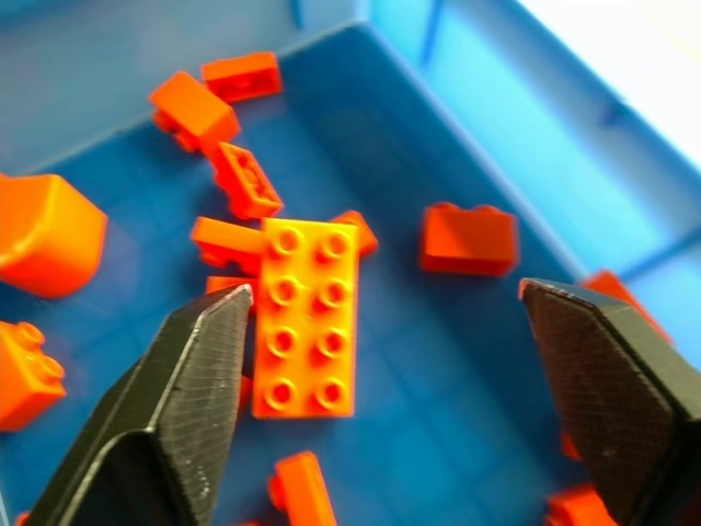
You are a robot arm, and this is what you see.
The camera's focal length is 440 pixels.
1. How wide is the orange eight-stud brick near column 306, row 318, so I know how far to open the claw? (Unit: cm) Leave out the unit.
3.2
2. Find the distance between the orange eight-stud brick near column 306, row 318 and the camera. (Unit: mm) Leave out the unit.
137
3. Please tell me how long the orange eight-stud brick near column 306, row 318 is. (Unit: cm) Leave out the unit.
6.3
